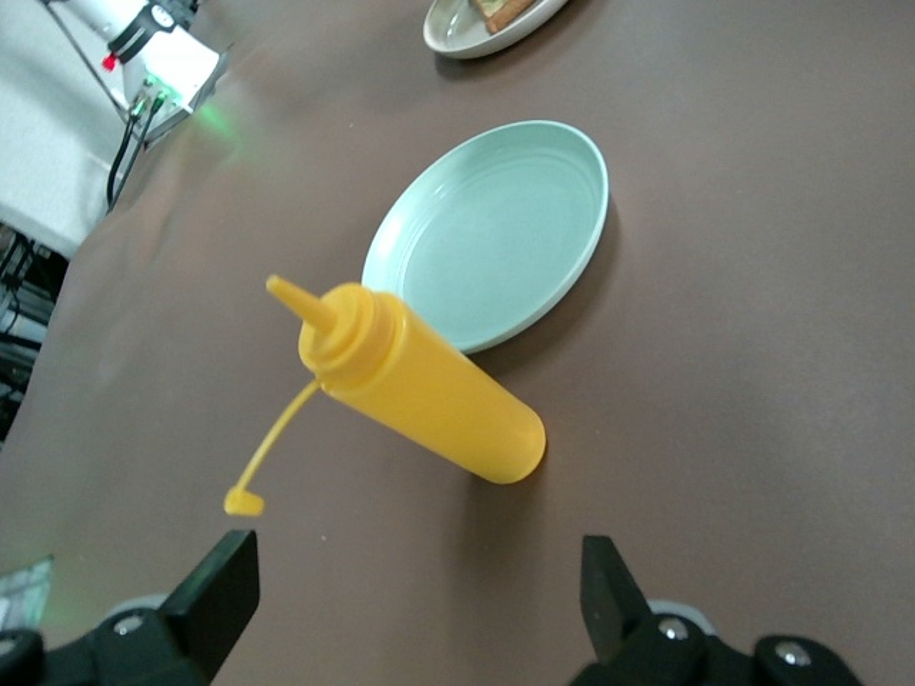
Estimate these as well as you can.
- Please report the distance between the fingertips and the yellow mustard bottle located at (429, 398).
- about 8.0cm
